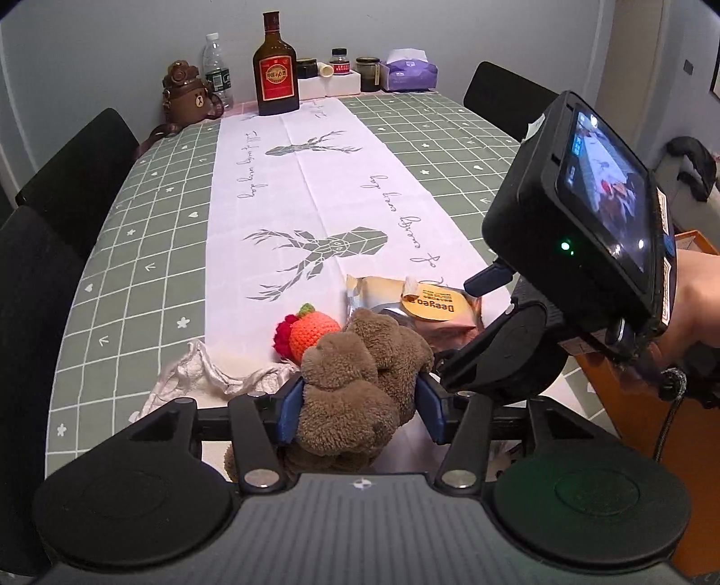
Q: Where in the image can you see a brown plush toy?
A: (360, 383)
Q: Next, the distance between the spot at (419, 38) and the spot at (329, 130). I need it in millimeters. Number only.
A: 514
